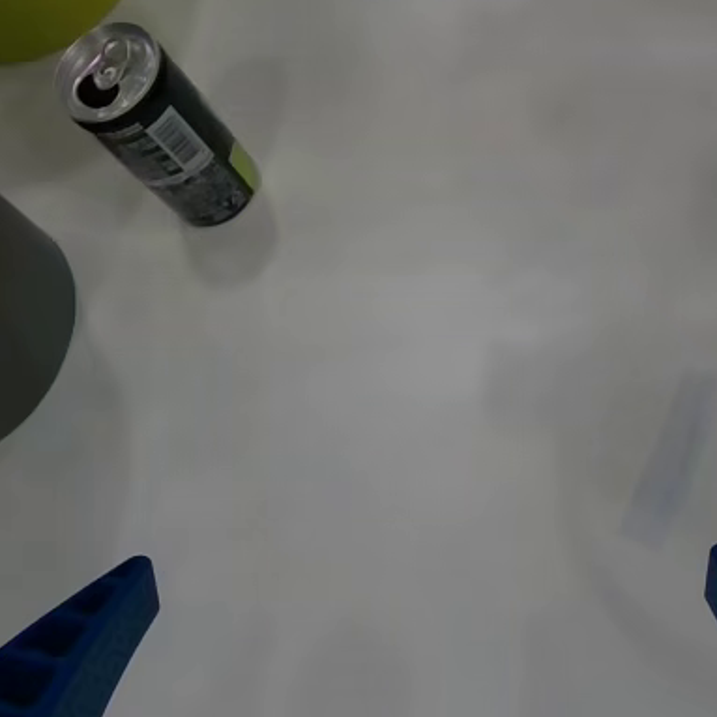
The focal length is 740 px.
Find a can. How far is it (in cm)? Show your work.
Pixel: (124, 88)
Endpoints: (75, 42), (242, 208)
Size in pixels = √((242 - 75)² + (208 - 42)²) = 235 px
Real size ≈ 11.1 cm
Distance = focal length × real size / size in pixels = 740 × 11.1 / 235 = 35.0 cm
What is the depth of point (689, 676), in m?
0.30
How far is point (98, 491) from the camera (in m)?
0.38
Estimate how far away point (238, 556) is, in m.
0.35
